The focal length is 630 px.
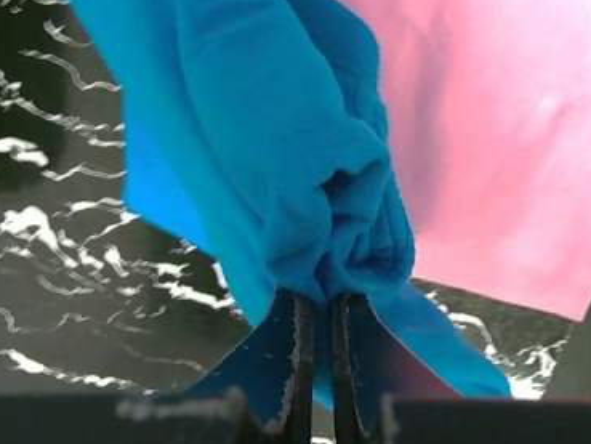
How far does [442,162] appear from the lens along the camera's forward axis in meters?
0.31

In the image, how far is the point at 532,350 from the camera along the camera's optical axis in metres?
0.37

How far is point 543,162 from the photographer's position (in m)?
0.29

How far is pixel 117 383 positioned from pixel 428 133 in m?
0.30

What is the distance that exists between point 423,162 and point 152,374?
0.26m

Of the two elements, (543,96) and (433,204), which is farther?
(433,204)

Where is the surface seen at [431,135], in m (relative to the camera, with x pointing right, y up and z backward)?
(0.066, 0.042, -0.301)

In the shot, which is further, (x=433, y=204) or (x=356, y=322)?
(x=433, y=204)

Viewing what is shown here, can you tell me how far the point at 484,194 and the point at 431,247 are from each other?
0.138 ft

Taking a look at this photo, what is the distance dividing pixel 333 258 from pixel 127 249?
0.30 meters

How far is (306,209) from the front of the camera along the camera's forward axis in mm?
137

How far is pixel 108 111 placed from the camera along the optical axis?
37.1cm

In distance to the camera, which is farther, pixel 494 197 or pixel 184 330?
pixel 184 330

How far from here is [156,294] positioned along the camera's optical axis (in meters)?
0.42

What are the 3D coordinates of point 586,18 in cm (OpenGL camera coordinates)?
(12.4, 8.6, -25.6)

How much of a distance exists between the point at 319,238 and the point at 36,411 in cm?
10.4

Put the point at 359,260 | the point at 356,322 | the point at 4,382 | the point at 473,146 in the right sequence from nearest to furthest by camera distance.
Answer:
the point at 356,322
the point at 359,260
the point at 473,146
the point at 4,382

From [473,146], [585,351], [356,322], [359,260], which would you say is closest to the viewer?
[356,322]

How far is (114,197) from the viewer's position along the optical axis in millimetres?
397

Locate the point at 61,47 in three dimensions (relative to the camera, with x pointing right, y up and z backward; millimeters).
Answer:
(-132, 99, -359)

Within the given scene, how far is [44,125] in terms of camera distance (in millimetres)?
387

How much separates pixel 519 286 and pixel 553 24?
0.446ft

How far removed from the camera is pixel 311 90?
149 millimetres
